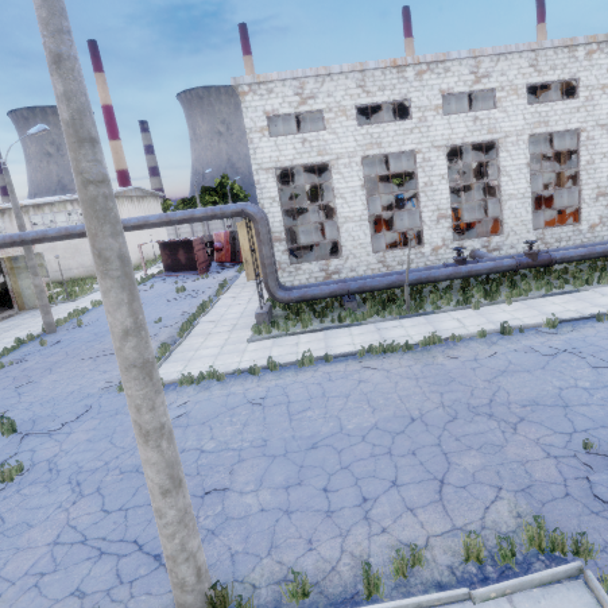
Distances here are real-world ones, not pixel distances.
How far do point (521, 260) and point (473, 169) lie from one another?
916 inches

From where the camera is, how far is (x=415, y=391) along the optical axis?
1109 centimetres

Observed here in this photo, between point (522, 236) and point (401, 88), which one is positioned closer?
point (401, 88)

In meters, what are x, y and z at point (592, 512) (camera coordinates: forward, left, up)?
(6.38, -4.44, -3.19)

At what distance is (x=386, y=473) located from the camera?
27.0ft

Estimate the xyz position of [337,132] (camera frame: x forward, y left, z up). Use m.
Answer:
(21.52, -1.79, 8.80)

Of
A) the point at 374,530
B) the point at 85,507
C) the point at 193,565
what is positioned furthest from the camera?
the point at 85,507

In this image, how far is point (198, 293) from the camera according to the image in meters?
29.2

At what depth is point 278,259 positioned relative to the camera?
76.2 ft

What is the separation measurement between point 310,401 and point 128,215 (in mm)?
43980

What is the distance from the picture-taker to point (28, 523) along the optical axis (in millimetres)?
8938

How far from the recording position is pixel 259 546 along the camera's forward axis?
7.17 meters

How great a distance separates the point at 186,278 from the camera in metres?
36.1

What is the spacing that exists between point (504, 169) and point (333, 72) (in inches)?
404

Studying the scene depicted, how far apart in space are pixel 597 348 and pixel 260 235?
42.6 feet

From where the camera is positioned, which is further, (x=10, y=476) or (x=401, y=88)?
(x=401, y=88)

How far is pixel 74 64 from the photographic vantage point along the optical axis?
459 cm

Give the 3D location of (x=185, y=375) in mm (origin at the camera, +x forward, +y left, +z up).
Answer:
(15081, 3868, -2330)

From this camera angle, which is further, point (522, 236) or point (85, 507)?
point (522, 236)

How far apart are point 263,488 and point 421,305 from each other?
11.5 metres

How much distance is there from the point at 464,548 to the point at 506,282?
15238mm

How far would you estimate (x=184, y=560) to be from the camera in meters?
5.86

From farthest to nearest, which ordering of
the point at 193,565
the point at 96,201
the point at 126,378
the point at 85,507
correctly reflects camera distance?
the point at 85,507
the point at 193,565
the point at 126,378
the point at 96,201
